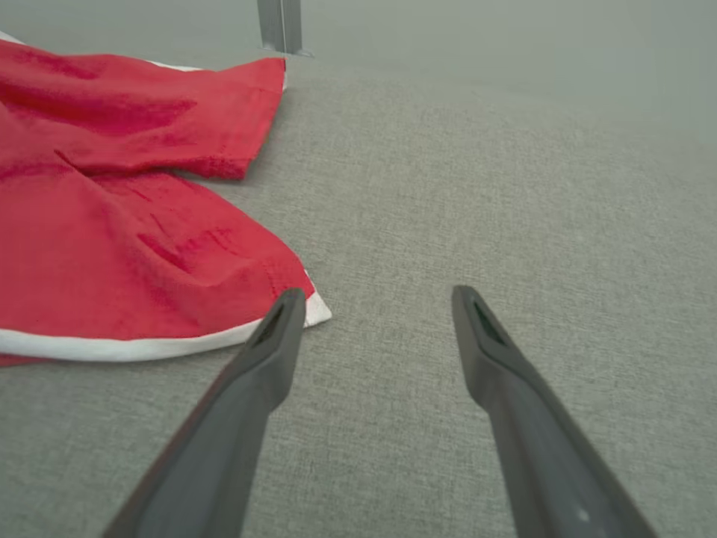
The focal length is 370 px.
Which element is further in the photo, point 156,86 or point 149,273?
point 156,86

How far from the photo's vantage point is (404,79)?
33.3 centimetres

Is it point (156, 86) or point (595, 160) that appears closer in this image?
point (156, 86)

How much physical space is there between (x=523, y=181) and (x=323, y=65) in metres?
0.211

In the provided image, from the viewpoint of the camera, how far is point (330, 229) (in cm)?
19.7

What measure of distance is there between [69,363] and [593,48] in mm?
758

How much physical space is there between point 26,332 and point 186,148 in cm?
11.5

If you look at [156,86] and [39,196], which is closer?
[39,196]

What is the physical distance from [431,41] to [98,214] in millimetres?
615

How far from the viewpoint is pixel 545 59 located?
593 mm

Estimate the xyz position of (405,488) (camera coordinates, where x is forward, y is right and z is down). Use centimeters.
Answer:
(13.2, 1.7, 7.9)

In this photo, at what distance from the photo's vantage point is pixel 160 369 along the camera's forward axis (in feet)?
0.485

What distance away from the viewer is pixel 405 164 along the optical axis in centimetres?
23.8

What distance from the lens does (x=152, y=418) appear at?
0.138 meters

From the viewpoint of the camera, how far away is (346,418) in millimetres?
143

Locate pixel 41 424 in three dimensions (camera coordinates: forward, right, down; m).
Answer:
(0.134, -0.118, 0.058)

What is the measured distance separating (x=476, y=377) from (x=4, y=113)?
23.6 cm

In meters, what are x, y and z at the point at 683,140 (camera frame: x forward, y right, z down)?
(0.314, 0.290, -0.114)

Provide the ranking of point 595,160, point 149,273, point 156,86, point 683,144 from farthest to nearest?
point 683,144
point 595,160
point 156,86
point 149,273

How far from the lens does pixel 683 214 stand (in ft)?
0.786

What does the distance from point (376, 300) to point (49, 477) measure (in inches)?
5.49

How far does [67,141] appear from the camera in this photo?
19.0cm

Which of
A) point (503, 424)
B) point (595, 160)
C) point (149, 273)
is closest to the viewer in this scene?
point (503, 424)
